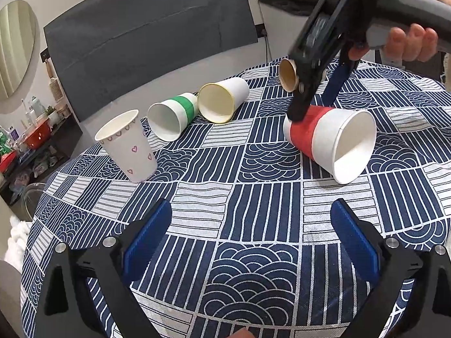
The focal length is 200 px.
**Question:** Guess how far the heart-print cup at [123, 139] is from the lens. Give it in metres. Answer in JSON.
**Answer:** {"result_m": 0.214}

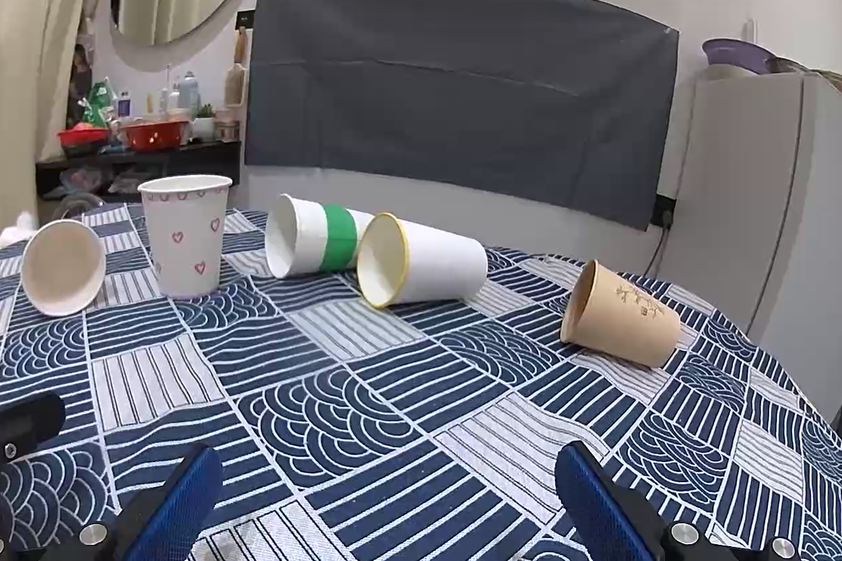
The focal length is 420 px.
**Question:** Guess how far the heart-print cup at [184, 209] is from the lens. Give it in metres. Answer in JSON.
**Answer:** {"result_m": 0.260}

